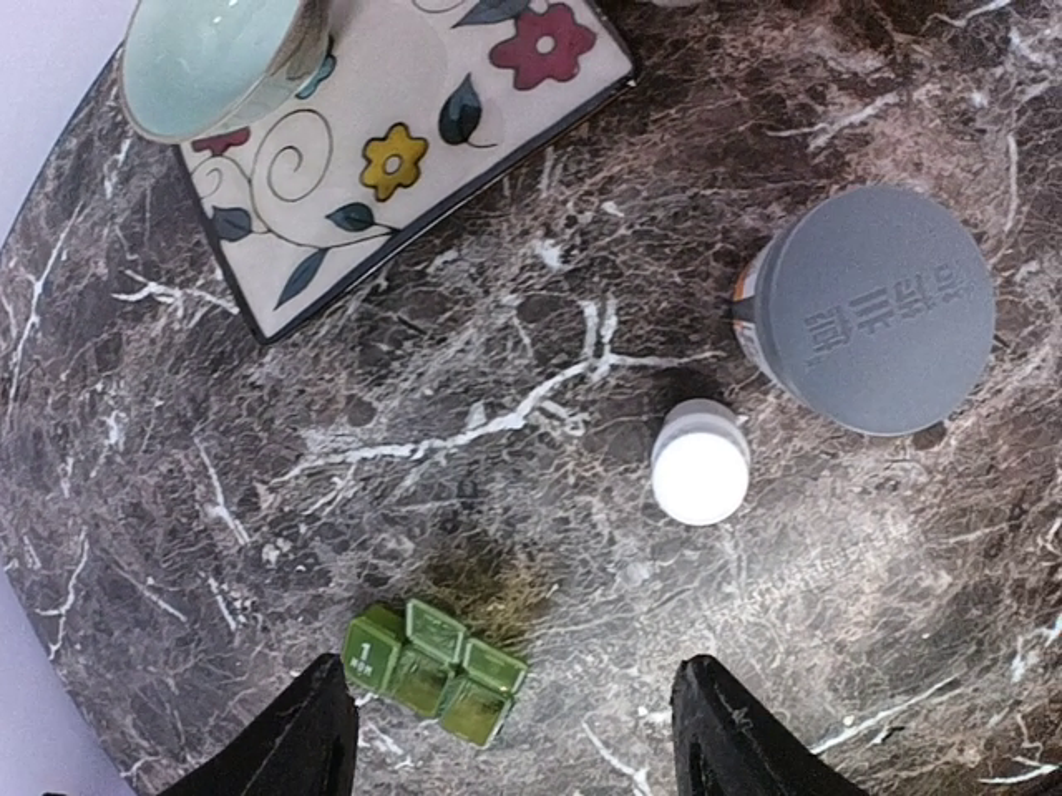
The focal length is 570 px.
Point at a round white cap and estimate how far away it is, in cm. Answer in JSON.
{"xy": [699, 468], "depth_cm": 15.9}
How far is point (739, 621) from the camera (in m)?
0.219
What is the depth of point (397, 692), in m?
0.257
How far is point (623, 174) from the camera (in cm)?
20.8
